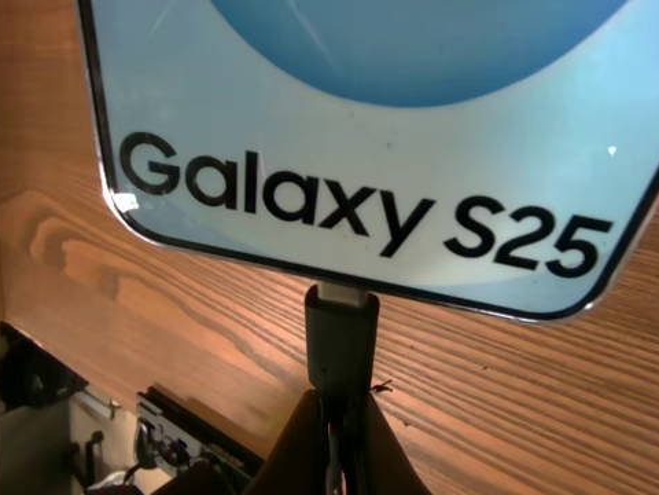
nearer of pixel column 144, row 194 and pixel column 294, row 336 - pixel column 144, row 194
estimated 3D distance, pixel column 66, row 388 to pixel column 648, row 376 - 2.198 m
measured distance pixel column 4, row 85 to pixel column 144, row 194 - 0.706 m
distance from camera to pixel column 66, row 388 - 1.922 m
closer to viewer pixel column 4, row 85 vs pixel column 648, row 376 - pixel column 648, row 376
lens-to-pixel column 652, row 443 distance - 0.237 m
